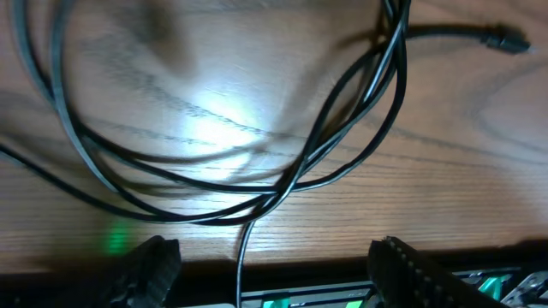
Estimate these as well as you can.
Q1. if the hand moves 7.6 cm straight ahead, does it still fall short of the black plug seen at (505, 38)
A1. yes

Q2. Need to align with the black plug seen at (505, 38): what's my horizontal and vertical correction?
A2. right 12.9 cm, then up 6.3 cm

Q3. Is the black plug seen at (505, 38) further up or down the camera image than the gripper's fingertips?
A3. up

